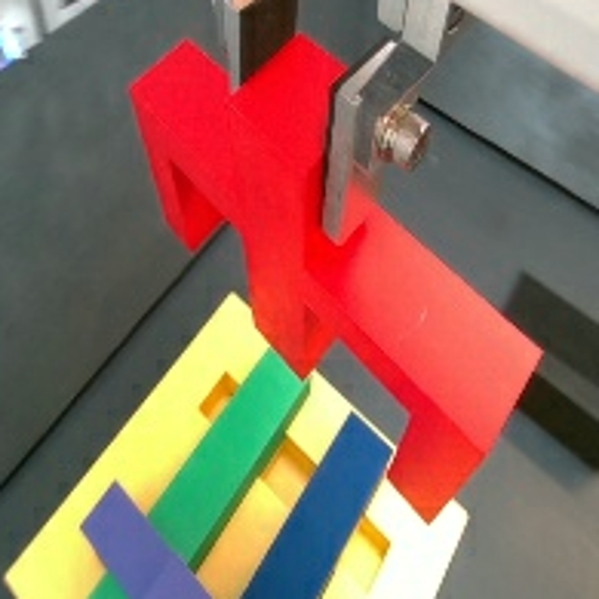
If I'm looking through this camera, how far away is pixel (x=453, y=468)?
A) 3 cm B) 16 cm C) 9 cm D) 5 cm
B
whats closer to the camera pixel (x=450, y=517) or pixel (x=360, y=41)
A) pixel (x=360, y=41) B) pixel (x=450, y=517)
B
Depth reading at pixel (x=367, y=4)?
A) 181 cm B) 109 cm C) 66 cm D) 39 cm
C
From the camera's point of view, is pixel (x=274, y=391) or pixel (x=542, y=305) farther away?
A) pixel (x=274, y=391) B) pixel (x=542, y=305)
B
Tell me the distance between the camera and pixel (x=311, y=443).
A) 55 cm B) 37 cm
B
How far is pixel (x=311, y=443) from pixel (x=367, y=4)?
A) 34 cm B) 49 cm
B
